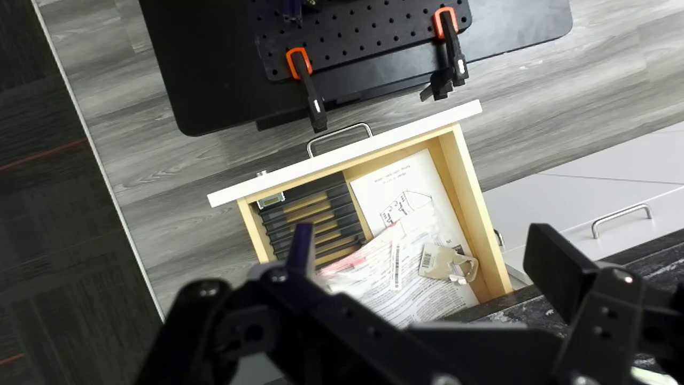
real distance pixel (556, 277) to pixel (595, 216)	0.739 m
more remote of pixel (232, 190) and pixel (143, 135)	pixel (143, 135)
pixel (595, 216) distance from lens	0.754 m
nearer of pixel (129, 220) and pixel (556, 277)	pixel (556, 277)
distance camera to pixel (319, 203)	0.647 m
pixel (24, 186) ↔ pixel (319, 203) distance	1.178 m
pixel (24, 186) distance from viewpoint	1.273 m
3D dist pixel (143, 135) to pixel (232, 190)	0.912 m
